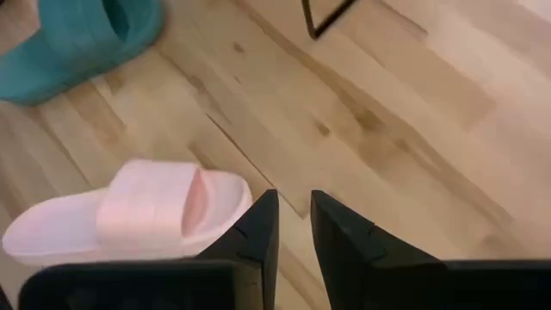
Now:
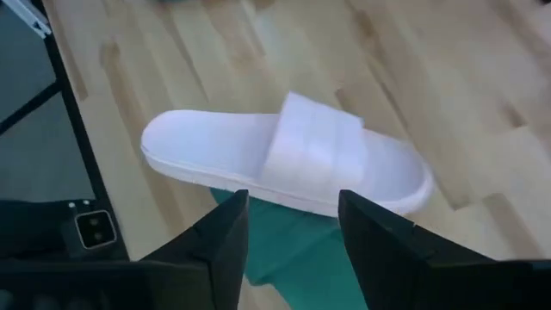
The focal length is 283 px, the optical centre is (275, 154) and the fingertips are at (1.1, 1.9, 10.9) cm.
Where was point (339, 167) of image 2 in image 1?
[162, 214]
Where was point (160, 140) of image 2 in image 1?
[24, 237]
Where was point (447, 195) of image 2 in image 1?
[293, 207]
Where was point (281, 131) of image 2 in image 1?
[107, 200]
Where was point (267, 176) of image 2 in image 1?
[104, 240]
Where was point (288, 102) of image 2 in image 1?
[122, 171]
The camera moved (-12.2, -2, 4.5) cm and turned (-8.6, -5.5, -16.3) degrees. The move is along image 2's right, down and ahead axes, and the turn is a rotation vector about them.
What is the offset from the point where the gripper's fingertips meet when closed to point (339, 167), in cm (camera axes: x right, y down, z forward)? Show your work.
In image 1: (162, 214)
Lens distortion: small
With the camera's turn undone = (162, 214) rotated by (8.6, 5.5, 16.3) degrees = (188, 141)
Parallax in x = 188 − 339 = -151 px
Pixels from centre = 188 − 275 = -87 px
Depth = (focal length × move right − pixels from centre × move ahead) ÷ parallax = (283 × (-12.2) − (-87) × 4.5) ÷ (-151) = (-3452.6 − (-391.5)) ÷ (-151) = -3061.1 ÷ (-151) = 20.3 cm
Right of the camera = (x − centre x) × depth ÷ focal length = (339 − 275) × 20.3 ÷ 283 = 4.6 cm
Down from the camera = (y − centre y) × depth ÷ focal length = (167 − 154) × 20.3 ÷ 283 = 0.9 cm
From the fingertips = (right, down, depth) − fingertips = (4.6, 0.9, 20.3) − (1.1, 1.9, 10.9) = (3.5, -1.0, 9.4) cm
Between the fingers? no
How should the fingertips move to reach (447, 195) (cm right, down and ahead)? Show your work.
In image 1: (293, 207)
Lens distortion: small
With the camera's turn undone = (293, 207) rotated by (8.6, 5.5, 16.3) degrees = (310, 171)
Parallax in x = 310 − 447 = -137 px
Pixels from centre = 310 − 275 = 35 px
Depth = (focal length × move right − pixels from centre × move ahead) ÷ parallax = (283 × (-12.2) − 35 × 4.5) ÷ (-137) = (-3452.6 − 157.5) ÷ (-137) = -3610.1 ÷ (-137) = 26.4 cm
Right of the camera ≈ 16.3 cm
Down from the camera ≈ 4.0 cm
From the fingertips = (right, down, depth) − fingertips = (16.3, 4.0, 26.4) − (1.1, 1.9, 10.9) = (15.2, 2.1, 15.5) cm
Between the fingers? no
